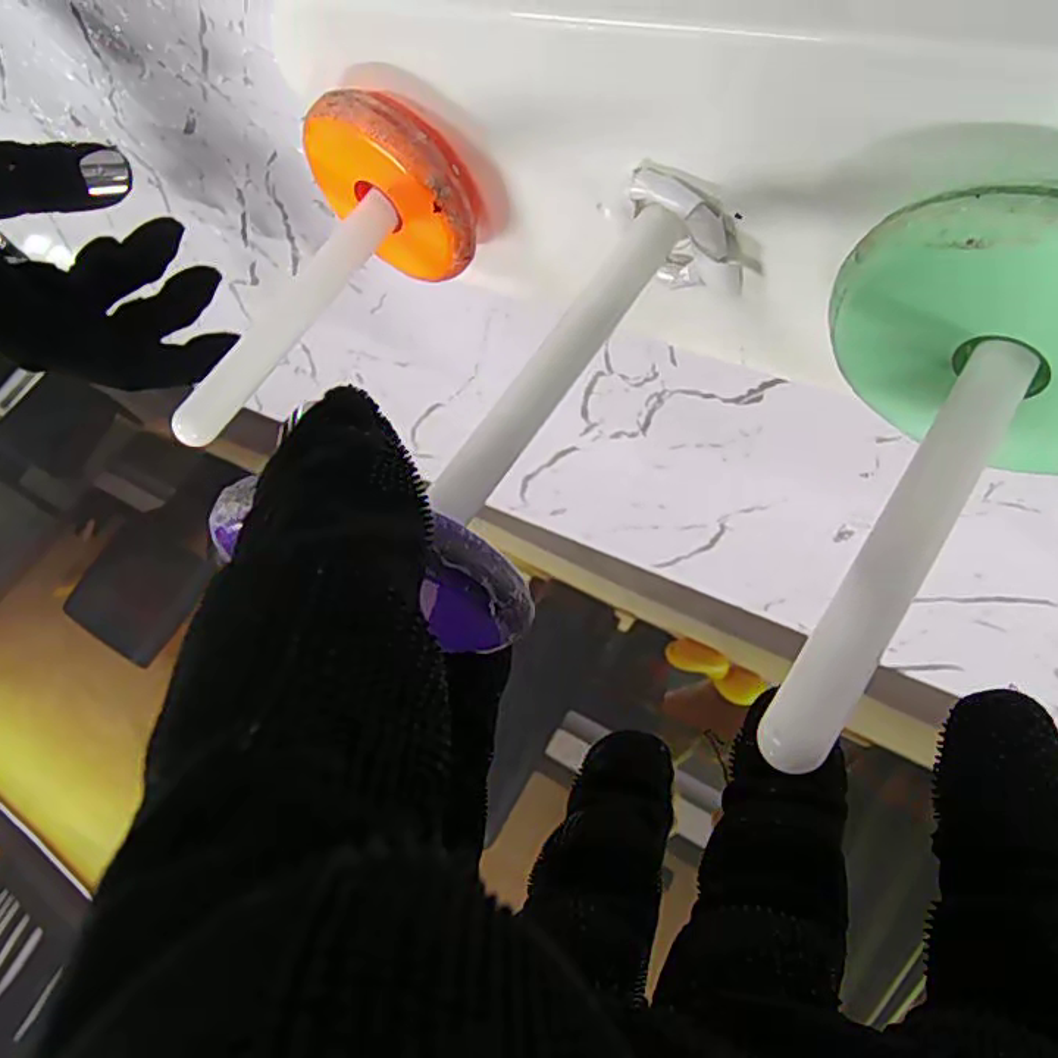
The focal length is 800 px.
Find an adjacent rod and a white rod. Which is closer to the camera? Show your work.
Adjacent rod: at (481, 465), depth ≈ 15.4 cm
White rod: at (839, 656), depth ≈ 11.6 cm
Comparison: 11.6 < 15.4
Closer: white rod
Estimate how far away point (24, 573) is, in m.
1.053
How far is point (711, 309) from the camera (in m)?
0.180
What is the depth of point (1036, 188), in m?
0.110
